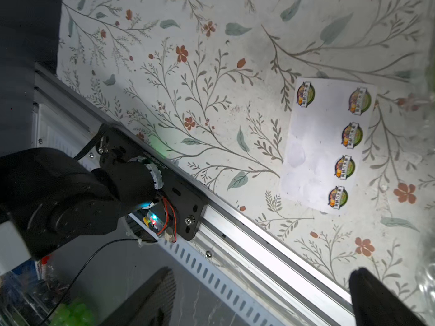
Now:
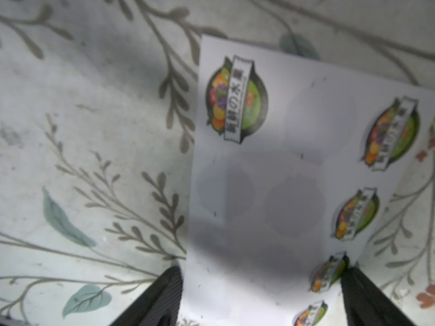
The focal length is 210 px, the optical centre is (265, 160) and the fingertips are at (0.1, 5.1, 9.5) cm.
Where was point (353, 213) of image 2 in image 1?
[350, 134]
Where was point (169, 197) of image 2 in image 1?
[278, 129]
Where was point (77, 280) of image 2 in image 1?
[238, 169]
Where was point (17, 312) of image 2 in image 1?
[212, 185]
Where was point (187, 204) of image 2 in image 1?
[285, 132]
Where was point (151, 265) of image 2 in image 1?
[266, 162]
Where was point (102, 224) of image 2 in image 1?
[253, 141]
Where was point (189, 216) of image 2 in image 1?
[287, 137]
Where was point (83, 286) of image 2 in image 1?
[239, 172]
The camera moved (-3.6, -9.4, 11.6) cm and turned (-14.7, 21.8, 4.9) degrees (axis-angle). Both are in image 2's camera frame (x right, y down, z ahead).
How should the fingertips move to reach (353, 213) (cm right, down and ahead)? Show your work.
Match in image 1: (350, 134)
Lens distortion: small
With the camera's turn undone = (350, 134) rotated by (14.7, -21.8, -4.9) degrees = (263, 76)
Shift in y = 76 - 213 = -137 px
Pixels from centre = 76 - 160 = -84 px
Depth = (focal length · move down - pixels from centre · move ahead) / shift = (210 · (-9.4) - (-84) · 11.6) / (-137) = (-1974 - (-974.4)) / (-137) = -999.6 / (-137) = 7.3 cm
Right of the camera = (x - centre x) · depth / focal length = (353 - 265) · 7.3 / 210 = 3.1 cm
Down from the camera = (y - centre y) · depth / focal length = (213 - 160) · 7.3 / 210 = 1.8 cm
From the fingertips = (right, down, depth) - fingertips = (3.1, 1.8, 7.3) - (0.1, 5.1, 9.5) = (3.0, -3.3, -2.2) cm
Between the fingers? no
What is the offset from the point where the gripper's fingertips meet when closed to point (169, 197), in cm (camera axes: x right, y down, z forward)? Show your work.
Match in image 1: (278, 129)
Lens distortion: small
With the camera's turn undone = (278, 129) rotated by (14.7, -21.8, -4.9) degrees = (187, 69)
Shift in y = 69 - 197 = -128 px
Pixels from centre = 69 - 160 = -91 px
Depth = (focal length · move down - pixels from centre · move ahead) / shift = (210 · (-9.4) - (-91) · 11.6) / (-128) = (-1974 - (-1055.6)) / (-128) = -918.4 / (-128) = 7.2 cm
Right of the camera = (x - centre x) · depth / focal length = (169 - 265) · 7.2 / 210 = -3.3 cm
Down from the camera = (y - centre y) · depth / focal length = (197 - 160) · 7.2 / 210 = 1.3 cm
From the fingertips = (right, down, depth) - fingertips = (-3.3, 1.3, 7.2) - (0.1, 5.1, 9.5) = (-3.4, -3.8, -2.3) cm
Between the fingers? no
